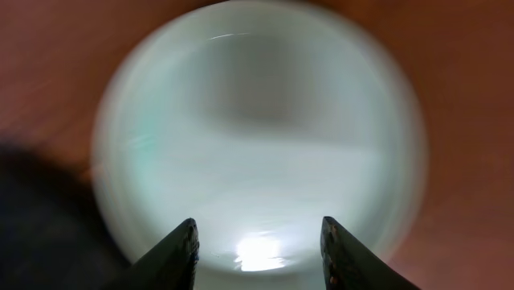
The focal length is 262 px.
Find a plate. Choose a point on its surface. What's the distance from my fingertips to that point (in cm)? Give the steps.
Where the fingertips would meet: pixel (254, 239), depth ~ 9.5 cm
Plate: pixel (257, 138), depth ~ 17.4 cm
Ahead = object depth - fingertip depth = 17.4 - 9.5 = 7.9 cm
Right of the fingertips ~ 0.2 cm
Down from the fingertips ~ -3.9 cm
Distance = sqrt(ahead**2 + right**2 + down**2) = sqrt(7.9**2 + 0.2**2 + (-3.9)**2) = 8.8 cm
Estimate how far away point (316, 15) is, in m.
0.162
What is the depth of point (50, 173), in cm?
19.9
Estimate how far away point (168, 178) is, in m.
0.181
